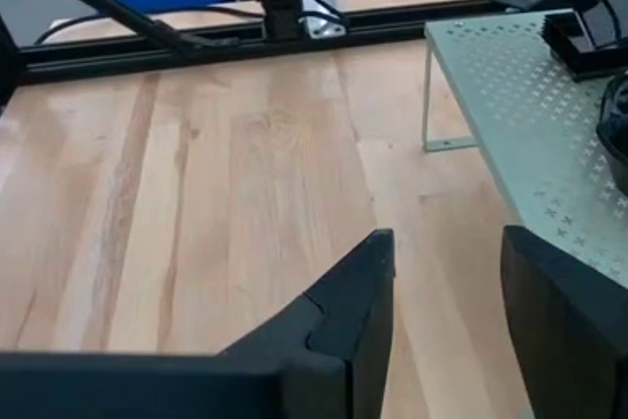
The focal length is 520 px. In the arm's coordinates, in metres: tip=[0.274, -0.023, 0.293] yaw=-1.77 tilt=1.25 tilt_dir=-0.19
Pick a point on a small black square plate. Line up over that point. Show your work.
Small black square plate: pixel (611, 15)
Spot straight below the gripper: below the image
Gap right in the image ≈ 0.151 m
Gap up in the image ≈ 0.295 m
Image right, in the arm's axes = (cos(yaw), sin(yaw)) = (cos(-1.77), sin(-1.77)) = (-0.198, -0.980)
Image up, in the arm's axes = (-sin(yaw), cos(yaw)) = (0.980, -0.198)
Move = gap right * image right + gap up * image up = 0.151 * (-0.198, -0.980) + 0.295 * (0.980, -0.198) = (0.259, -0.206) m
Target = tip + move = (0.274, -0.023) + (0.259, -0.206) = (0.533, -0.229) m
Length of the move = sqrt(0.259^2 + (-0.206)^2) = 0.331 m
Lined up already (within 0.02 m)? 0.331 >= 0.02, so no
